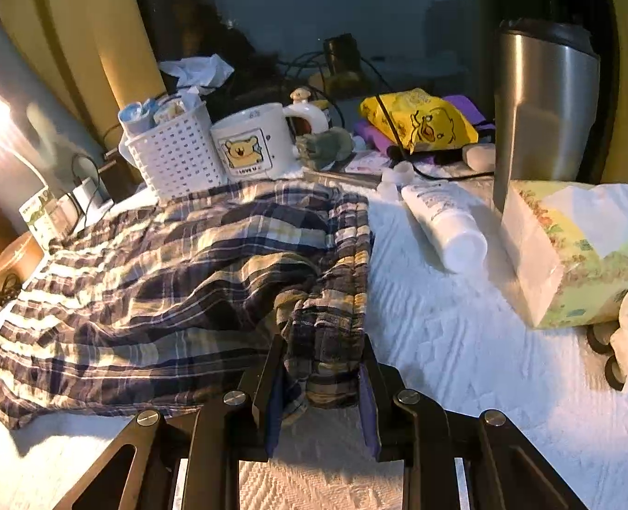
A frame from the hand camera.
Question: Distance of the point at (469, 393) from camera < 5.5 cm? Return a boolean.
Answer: False

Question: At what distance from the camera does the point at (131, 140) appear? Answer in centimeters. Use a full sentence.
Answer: Along the camera's viewing axis, the point at (131, 140) is 26.7 cm out.

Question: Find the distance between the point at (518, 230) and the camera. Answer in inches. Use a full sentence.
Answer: The point at (518, 230) is at a depth of 5.8 in.

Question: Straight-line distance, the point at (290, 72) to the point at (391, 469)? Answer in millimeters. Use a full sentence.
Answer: The segment joining the point at (290, 72) and the point at (391, 469) has a length of 482 mm.

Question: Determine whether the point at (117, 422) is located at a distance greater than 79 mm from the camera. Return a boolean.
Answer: True

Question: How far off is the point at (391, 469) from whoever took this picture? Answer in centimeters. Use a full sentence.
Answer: Looking through the camera, the point at (391, 469) is about 9.9 cm away.

